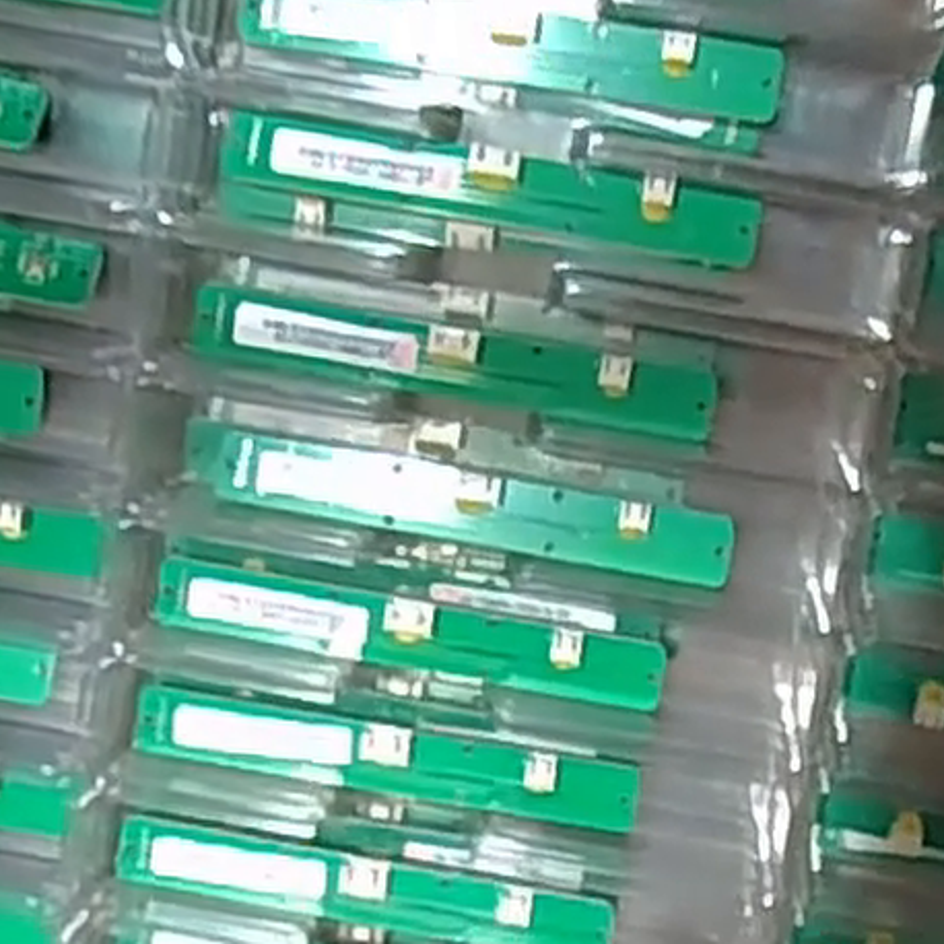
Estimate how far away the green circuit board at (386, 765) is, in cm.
41.3
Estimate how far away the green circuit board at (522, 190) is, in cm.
39.0
